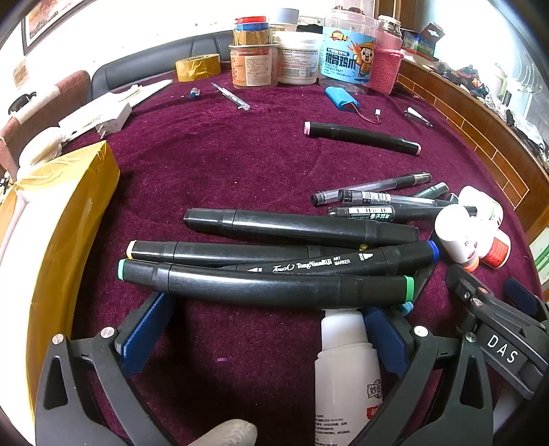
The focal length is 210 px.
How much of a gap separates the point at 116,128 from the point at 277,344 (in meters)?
0.34

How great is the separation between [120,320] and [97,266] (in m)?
0.05

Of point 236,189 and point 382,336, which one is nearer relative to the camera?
point 382,336

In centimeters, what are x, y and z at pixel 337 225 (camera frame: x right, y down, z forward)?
(3.9, 0.0, 10.9)

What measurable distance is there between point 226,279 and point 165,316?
0.04 m

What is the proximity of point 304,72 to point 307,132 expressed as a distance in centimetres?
20.2

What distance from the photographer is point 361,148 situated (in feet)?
0.65

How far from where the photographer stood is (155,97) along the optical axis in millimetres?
318

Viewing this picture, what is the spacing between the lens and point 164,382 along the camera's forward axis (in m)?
0.08

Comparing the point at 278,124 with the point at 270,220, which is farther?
the point at 278,124

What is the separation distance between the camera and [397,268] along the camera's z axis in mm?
87

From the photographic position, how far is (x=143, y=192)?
0.526 ft

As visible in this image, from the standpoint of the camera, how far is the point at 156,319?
0.09 m

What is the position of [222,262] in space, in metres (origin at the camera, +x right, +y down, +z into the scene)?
(-0.022, 0.020, 0.110)

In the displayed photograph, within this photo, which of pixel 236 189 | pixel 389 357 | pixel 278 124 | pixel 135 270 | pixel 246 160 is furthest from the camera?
pixel 278 124

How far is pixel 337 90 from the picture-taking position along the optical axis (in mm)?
269

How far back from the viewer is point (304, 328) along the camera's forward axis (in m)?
0.10

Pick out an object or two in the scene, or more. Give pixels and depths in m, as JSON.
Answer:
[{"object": "white squeeze bottle", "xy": [347, 374], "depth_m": 0.064}, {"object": "purple tablecloth", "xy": [213, 165], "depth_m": 0.177}, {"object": "green-capped art marker", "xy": [268, 283], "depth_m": 0.086}]
